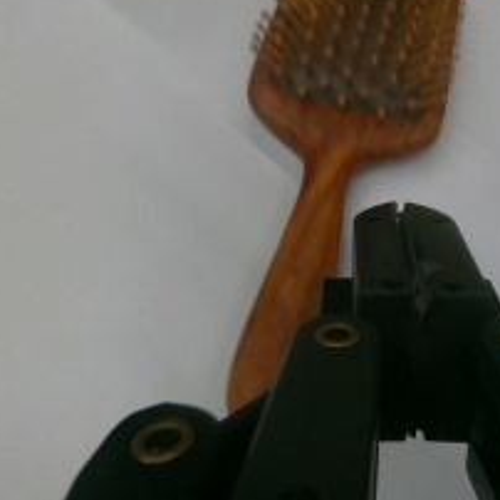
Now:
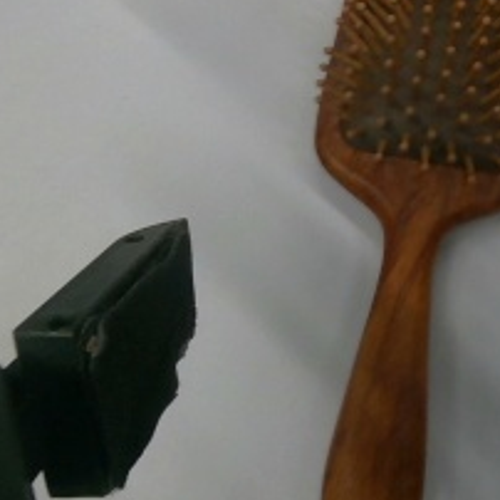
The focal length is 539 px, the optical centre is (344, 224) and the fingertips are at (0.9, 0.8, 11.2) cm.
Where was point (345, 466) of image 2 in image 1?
[254, 348]
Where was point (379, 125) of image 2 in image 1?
[303, 78]
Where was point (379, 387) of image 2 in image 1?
[291, 280]
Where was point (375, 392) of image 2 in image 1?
[286, 284]
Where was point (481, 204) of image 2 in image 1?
[390, 145]
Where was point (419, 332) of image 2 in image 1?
[331, 238]
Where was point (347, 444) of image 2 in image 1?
[258, 329]
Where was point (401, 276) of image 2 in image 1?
[316, 194]
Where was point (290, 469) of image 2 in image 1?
[203, 362]
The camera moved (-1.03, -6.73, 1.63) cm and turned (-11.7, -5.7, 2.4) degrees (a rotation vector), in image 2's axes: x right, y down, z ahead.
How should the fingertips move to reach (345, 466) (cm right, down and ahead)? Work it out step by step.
Match in image 1: (254, 348)
Lens distortion: small
Corrected for the turn = (254, 348) rotated by (11.7, 5.7, -2.4) degrees = (313, 237)
Disparity in y = 237 − 466 = -229 px
Pixels from centre = 237 − 224 = 13 px
Depth = (focal length × move down − pixels from centre × move ahead) / disparity = (539 × (-6.73) − 13 × 1.63) / (-229) = (-3627.47 − 21.19) / (-229) = -3648.66 / (-229) = 15.9 cm
Right of the camera = (x − centre x) × depth / focal length = (345 − 344) × 15.9 / 539 = 0.0 cm
Down from the camera = (y − centre y) × depth / focal length = (466 − 224) × 15.9 / 539 = 7.1 cm
From the fingertips = (right, down, depth) − fingertips = (0.0, 7.1, 15.9) − (0.9, 0.8, 11.2) = (-0.9, 6.3, 4.7) cm
Between the fingers? no
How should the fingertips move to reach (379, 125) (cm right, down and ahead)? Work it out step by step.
Match in image 1: (303, 78)
Lens distortion: small
Corrected for the turn = (303, 78) rotated by (11.7, 5.7, -2.4) degrees = (347, -47)
Disparity in y = -47 − 125 = -172 px
Pixels from centre = -47 − 224 = -271 px
Depth = (focal length × move down − pixels from centre × move ahead) / disparity = (539 × (-6.73) − (-271) × 1.63) / (-172) = (-3627.47 − (-441.73)) / (-172) = -3185.74 / (-172) = 18.5 cm
Right of the camera = (x − centre x) × depth / focal length = (379 − 344) × 18.5 / 539 = 1.2 cm
Down from the camera = (y − centre y) × depth / focal length = (125 − 224) × 18.5 / 539 = -3.4 cm
From the fingertips = (right, down, depth) − fingertips = (1.2, -3.4, 18.5) − (0.9, 0.8, 11.2) = (0.3, -4.2, 7.3) cm
Between the fingers? no
